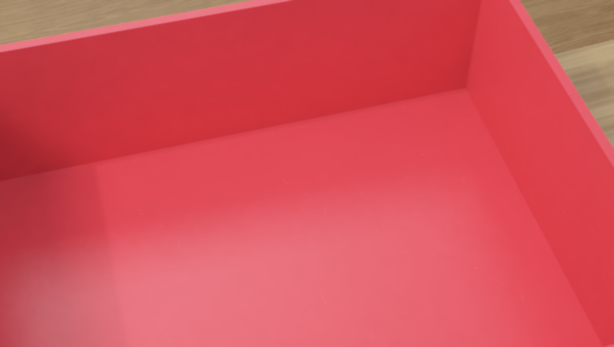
[request] What's nearer the camera in this picture, the spot at [117, 18] or the spot at [346, 306]?
[reply] spot at [346, 306]
[request] How far from the spot at [371, 235] is the spot at [442, 261]? I need it in cm.
[reply] 3.4
[request] What is the direct line distance between the spot at [51, 71] and the spot at [346, 306]? I need it in cm.
[reply] 16.1
[request] the depth at the spot at [371, 235]? I need it in cm.
[reply] 43.4
[request] Depth to the spot at [613, 37], please. I need it in cm.
[reply] 173.1
[request] Guess how far the spot at [51, 71] is from the lens. I need it in cm.
[reply] 41.2
[request] how far away is the spot at [242, 11] from the camera in this shot
I need it in cm.
[reply] 41.5
[request] If I'm looking through this camera, how far away is the spot at [442, 261]? I need it in cm.
[reply] 42.5
